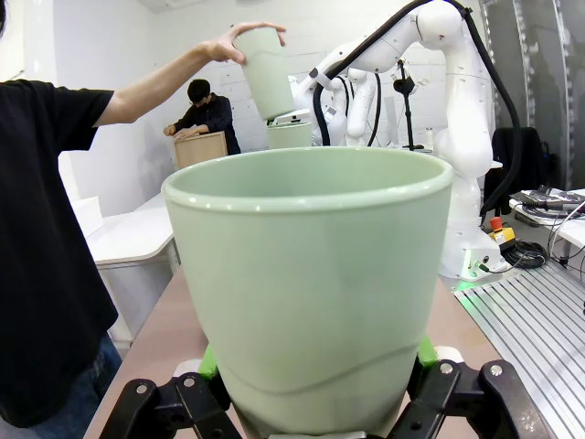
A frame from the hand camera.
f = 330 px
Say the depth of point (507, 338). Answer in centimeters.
Roughly 58.8 cm.

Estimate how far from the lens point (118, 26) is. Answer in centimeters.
Roughly 203.3 cm.

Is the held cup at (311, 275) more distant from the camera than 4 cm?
Yes.

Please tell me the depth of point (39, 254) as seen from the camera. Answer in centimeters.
Roughly 43.3 cm.

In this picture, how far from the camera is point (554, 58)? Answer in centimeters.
Roughly 226.7 cm.

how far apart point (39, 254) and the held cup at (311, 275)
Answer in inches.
Roughly 22.0 in.

